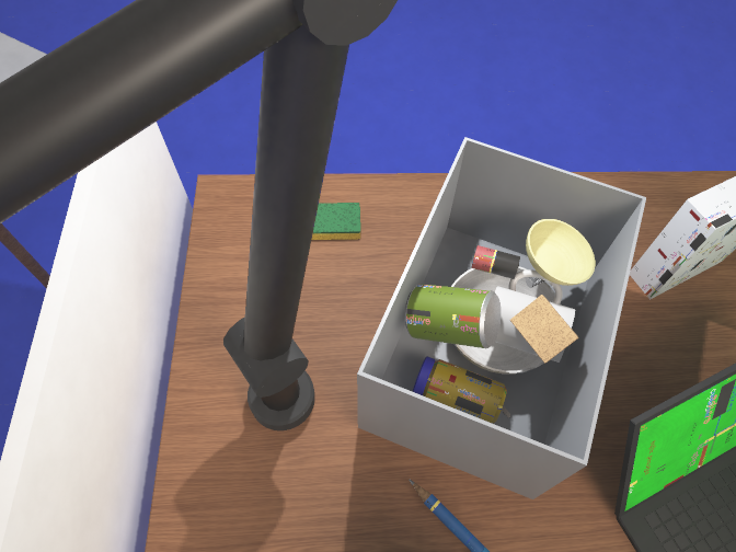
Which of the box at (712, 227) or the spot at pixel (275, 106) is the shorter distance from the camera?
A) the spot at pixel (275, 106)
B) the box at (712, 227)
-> A)
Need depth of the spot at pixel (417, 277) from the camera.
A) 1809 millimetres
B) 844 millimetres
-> B)
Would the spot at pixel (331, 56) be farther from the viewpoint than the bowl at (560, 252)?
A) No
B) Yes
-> A)
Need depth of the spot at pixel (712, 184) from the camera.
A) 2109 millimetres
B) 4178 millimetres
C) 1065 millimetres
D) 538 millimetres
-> C)
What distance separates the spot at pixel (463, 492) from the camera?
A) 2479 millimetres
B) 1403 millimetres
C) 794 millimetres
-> C)
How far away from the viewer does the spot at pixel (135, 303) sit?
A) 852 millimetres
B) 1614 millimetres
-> A)
